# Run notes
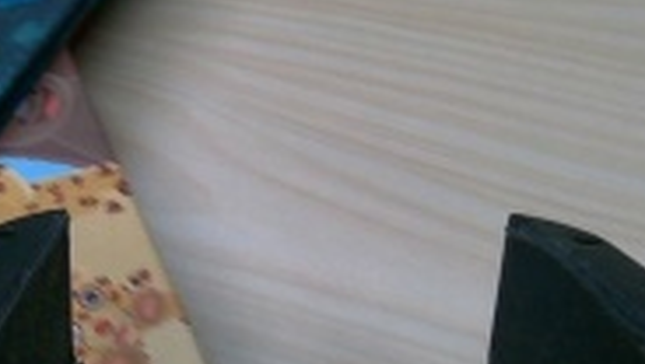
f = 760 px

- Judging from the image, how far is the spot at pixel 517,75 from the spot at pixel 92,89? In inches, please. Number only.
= 4.8
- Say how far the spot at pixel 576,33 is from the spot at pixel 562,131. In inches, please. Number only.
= 1.5
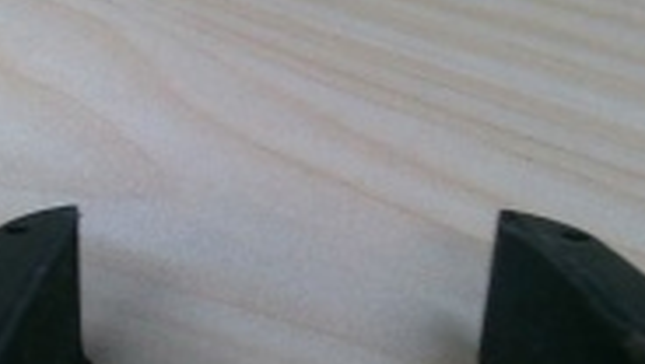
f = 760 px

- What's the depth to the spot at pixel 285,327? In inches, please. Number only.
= 4.3
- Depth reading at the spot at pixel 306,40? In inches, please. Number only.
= 5.5
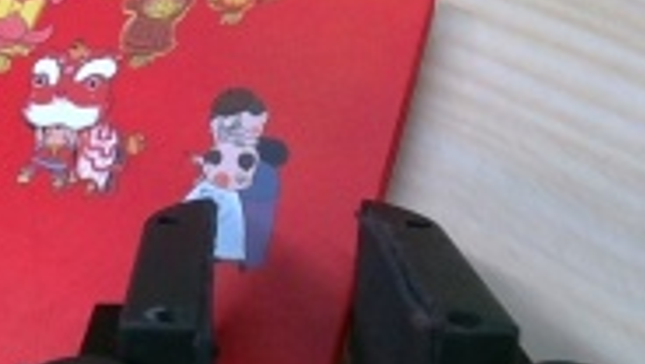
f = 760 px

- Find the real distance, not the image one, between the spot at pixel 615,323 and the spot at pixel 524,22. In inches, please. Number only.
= 2.2
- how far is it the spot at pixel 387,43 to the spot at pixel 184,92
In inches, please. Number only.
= 1.2
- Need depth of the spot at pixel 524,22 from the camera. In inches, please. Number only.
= 5.6
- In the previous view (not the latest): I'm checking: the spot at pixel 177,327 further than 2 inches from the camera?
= Yes.
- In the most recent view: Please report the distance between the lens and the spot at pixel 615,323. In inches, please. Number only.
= 4.7
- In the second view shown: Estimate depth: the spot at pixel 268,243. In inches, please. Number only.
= 4.6
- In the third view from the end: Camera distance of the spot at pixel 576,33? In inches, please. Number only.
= 9.3
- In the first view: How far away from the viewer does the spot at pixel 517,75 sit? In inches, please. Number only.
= 8.9
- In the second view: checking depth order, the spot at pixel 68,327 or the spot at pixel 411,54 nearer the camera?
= spot at pixel 68,327
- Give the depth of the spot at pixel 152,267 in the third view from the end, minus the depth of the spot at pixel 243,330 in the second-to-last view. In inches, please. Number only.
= 1.6
